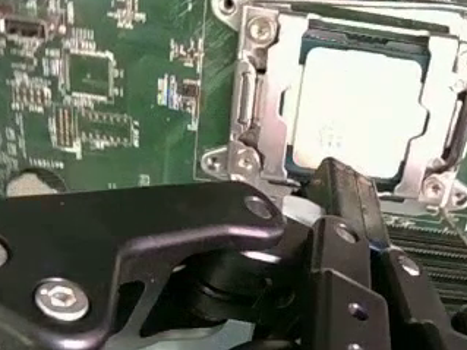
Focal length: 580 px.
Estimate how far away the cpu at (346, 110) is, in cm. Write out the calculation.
True span ≈ 4.4 cm
Endpoints: (297, 104), (425, 122)
Span in the image = √((425 - 297)² + (122 - 104)²) = 129 px
Depth = focal length · true span / span in the image = 580 · 4.4 / 129 = 19.8 cm
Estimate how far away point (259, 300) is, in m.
0.113
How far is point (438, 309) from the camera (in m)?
0.111
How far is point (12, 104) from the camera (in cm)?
20.7
